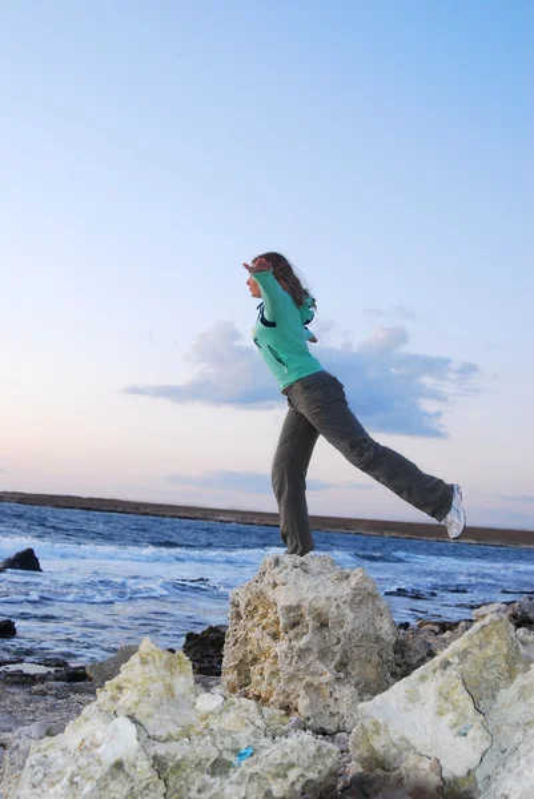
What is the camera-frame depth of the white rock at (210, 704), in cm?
252.0
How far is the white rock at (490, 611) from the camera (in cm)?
569.9
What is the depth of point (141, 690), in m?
2.527
